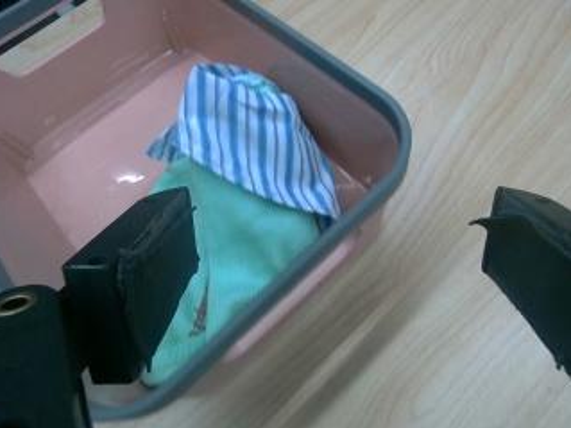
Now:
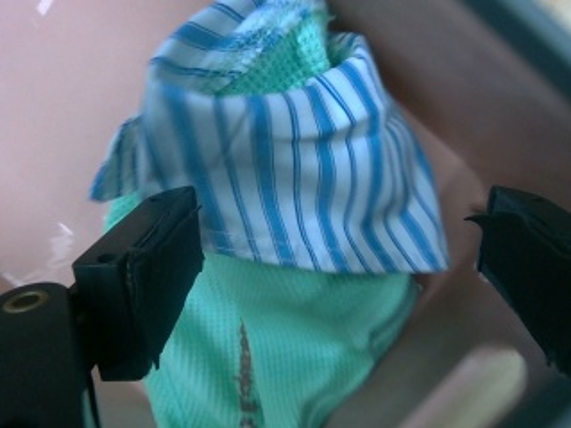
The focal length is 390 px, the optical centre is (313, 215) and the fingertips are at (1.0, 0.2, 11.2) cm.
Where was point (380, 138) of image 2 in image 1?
[292, 128]
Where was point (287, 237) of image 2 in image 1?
[240, 168]
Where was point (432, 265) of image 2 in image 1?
[326, 212]
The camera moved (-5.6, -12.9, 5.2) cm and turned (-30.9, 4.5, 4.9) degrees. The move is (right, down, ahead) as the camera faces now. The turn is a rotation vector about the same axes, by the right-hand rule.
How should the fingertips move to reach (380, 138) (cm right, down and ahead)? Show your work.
In image 1: (292, 128)
Lens distortion: small
Without the rotation = (292, 128) rotated by (30.9, -4.5, -4.9) degrees = (226, -152)
Shift in y = -152 - 138 = -290 px
Pixels from centre = -152 - 215 = -367 px
Depth = (focal length * move down - pixels from centre * move ahead) / shift = (390 * (-12.9) - (-367) * 5.2) / (-290) = (-5031 - (-1908.4)) / (-290) = -3122.6 / (-290) = 10.8 cm
Right of the camera = (x - centre x) * depth / focal length = (380 - 313) * 10.8 / 390 = 1.9 cm
Down from the camera = (y - centre y) * depth / focal length = (138 - 215) * 10.8 / 390 = -2.1 cm
From the fingertips = (right, down, depth) - fingertips = (1.9, -2.1, 10.8) - (1.0, 0.2, 11.2) = (0.9, -2.3, -0.4) cm
Between the fingers? no
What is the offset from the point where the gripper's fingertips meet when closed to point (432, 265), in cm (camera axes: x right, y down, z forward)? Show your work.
In image 1: (326, 212)
Lens distortion: small
Without the rotation = (326, 212) rotated by (30.9, -4.5, -4.9) degrees = (284, -22)
Shift in y = -22 - 265 = -287 px
Pixels from centre = -22 - 215 = -237 px
Depth = (focal length * move down - pixels from centre * move ahead) / shift = (390 * (-12.9) - (-237) * 5.2) / (-287) = (-5031 - (-1232.4)) / (-287) = -3798.6 / (-287) = 13.2 cm
Right of the camera = (x - centre x) * depth / focal length = (432 - 313) * 13.2 / 390 = 4.0 cm
Down from the camera = (y - centre y) * depth / focal length = (265 - 215) * 13.2 / 390 = 1.7 cm
From the fingertips = (right, down, depth) - fingertips = (4.0, 1.7, 13.2) - (1.0, 0.2, 11.2) = (3.0, 1.5, 2.0) cm
Between the fingers? no
